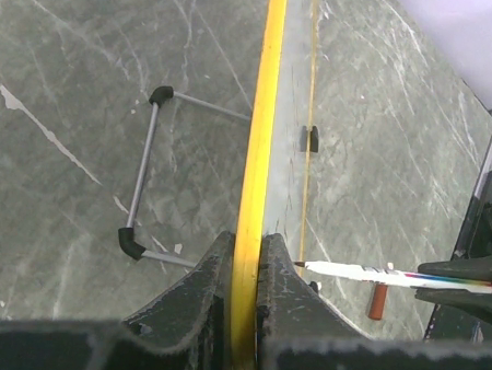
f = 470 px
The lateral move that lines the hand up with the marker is 89 mm right.
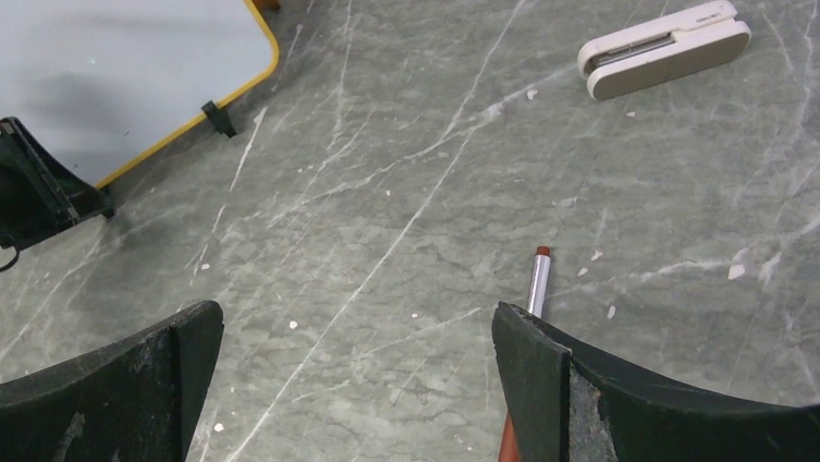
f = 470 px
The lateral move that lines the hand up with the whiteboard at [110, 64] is 242 mm left.
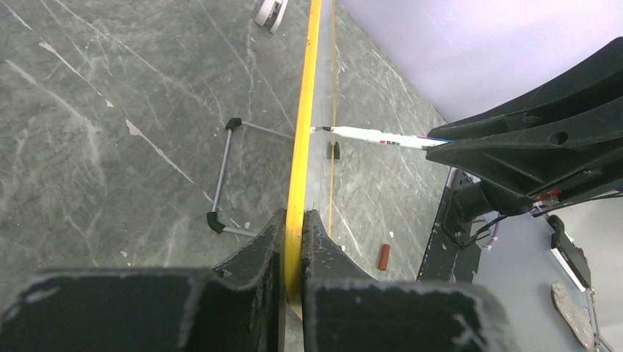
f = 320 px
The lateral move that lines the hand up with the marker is 52 mm right.
